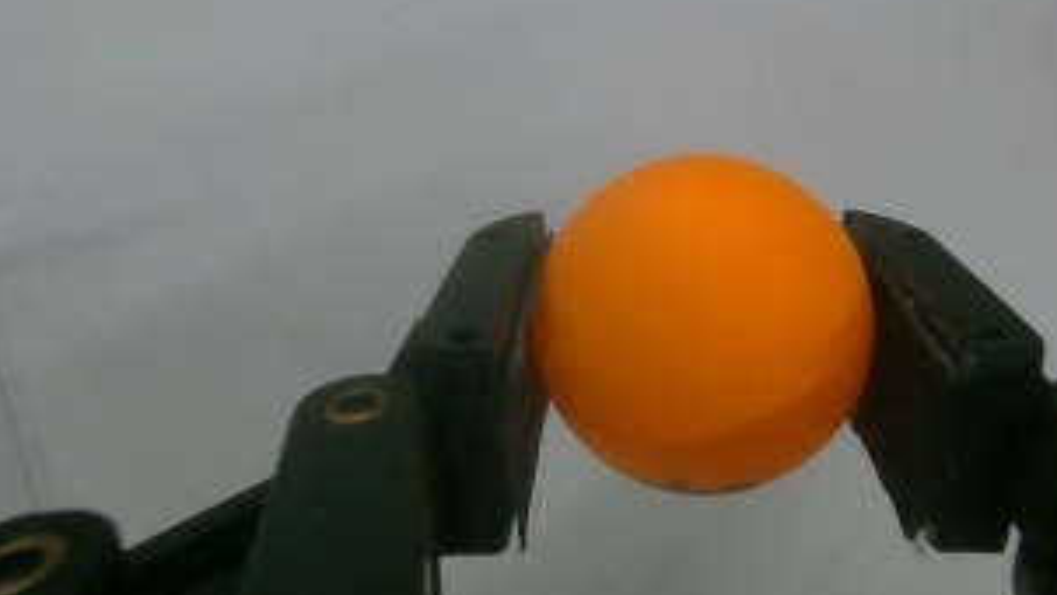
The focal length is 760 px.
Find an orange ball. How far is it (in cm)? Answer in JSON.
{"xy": [705, 309], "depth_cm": 6.9}
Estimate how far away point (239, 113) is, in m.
0.210
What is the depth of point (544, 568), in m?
0.165
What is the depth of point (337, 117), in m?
0.216
